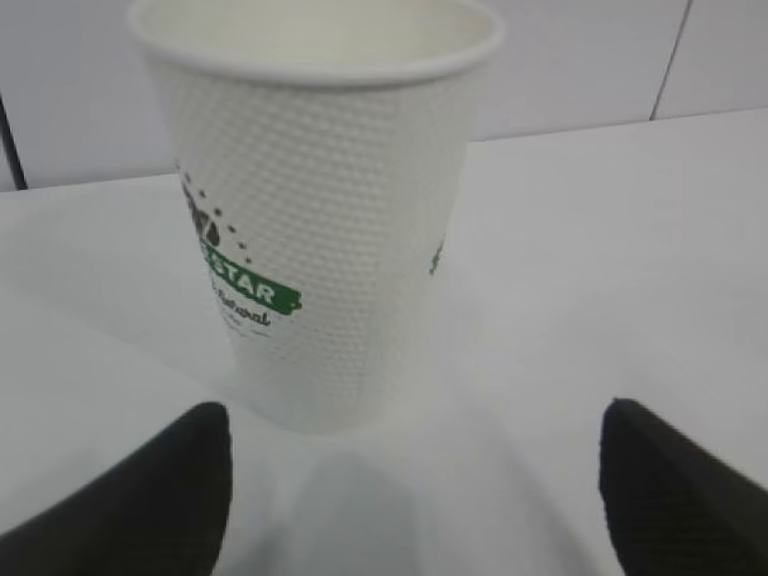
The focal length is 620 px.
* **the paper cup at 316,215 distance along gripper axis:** 3.2 centimetres
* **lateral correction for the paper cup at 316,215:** left
